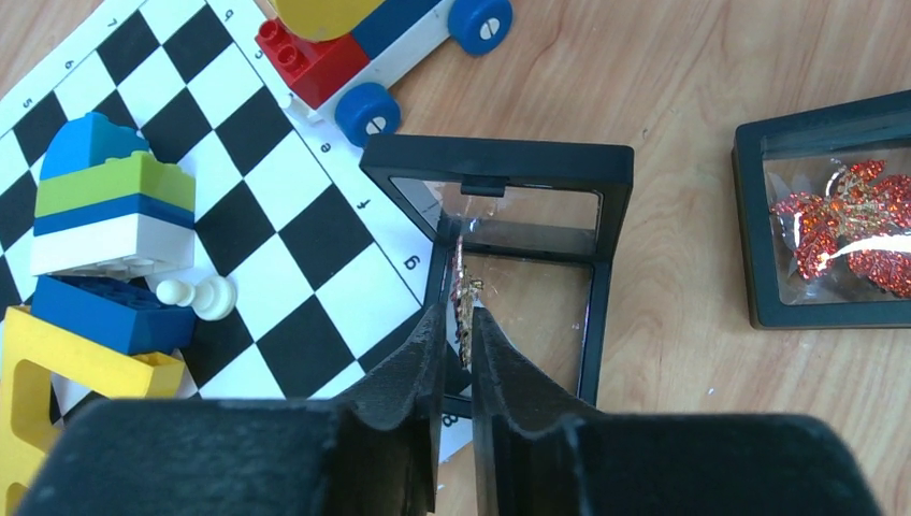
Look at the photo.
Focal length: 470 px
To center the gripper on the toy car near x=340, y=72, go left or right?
With the gripper as reference, the toy car near x=340, y=72 sits to the left.
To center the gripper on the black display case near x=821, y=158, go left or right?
With the gripper as reference, the black display case near x=821, y=158 sits to the right.
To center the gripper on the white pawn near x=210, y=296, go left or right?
With the gripper as reference, the white pawn near x=210, y=296 sits to the left.
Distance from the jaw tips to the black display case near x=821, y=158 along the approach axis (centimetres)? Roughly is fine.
The black display case near x=821, y=158 lies ahead of the gripper tips, along the gripper axis, by 4 centimetres.
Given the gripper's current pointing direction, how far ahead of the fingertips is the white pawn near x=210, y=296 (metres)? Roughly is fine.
The remaining forward travel before the fingers are even with the white pawn near x=210, y=296 is 0.04 metres.
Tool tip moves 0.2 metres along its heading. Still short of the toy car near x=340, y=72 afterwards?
no
